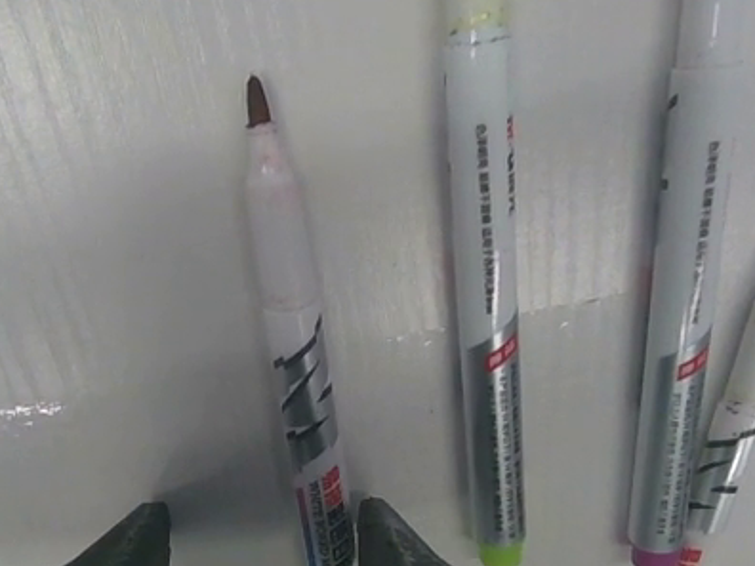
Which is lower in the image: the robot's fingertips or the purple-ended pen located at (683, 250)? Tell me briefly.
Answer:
The robot's fingertips are lower in the image.
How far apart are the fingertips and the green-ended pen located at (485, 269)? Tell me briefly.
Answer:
Around 0.064 m to the green-ended pen located at (485, 269).
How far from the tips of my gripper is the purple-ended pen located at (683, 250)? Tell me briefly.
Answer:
About 0.090 m straight-line.
